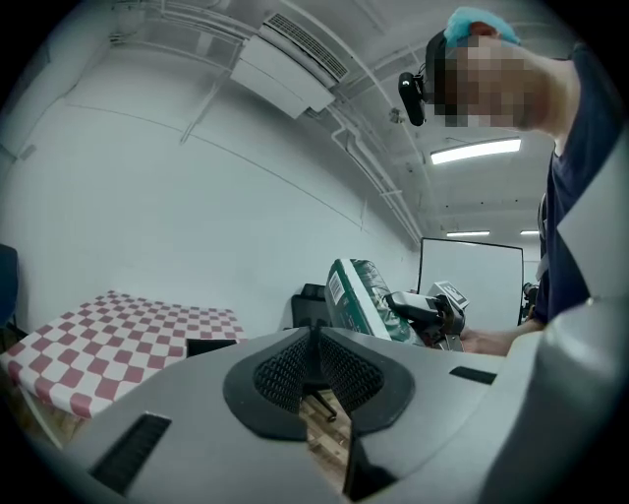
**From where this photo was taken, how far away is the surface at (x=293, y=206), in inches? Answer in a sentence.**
The depth of the surface at (x=293, y=206) is 60.5 inches.

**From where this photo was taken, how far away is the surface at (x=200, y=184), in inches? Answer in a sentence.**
The depth of the surface at (x=200, y=184) is 37.9 inches.

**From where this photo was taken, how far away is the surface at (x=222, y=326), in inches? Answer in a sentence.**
The depth of the surface at (x=222, y=326) is 31.2 inches.

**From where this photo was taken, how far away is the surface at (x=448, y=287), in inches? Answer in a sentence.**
The depth of the surface at (x=448, y=287) is 8.4 inches.

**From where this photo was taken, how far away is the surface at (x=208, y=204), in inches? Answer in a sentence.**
The depth of the surface at (x=208, y=204) is 40.2 inches.

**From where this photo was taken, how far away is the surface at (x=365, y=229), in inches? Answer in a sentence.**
The depth of the surface at (x=365, y=229) is 96.1 inches.

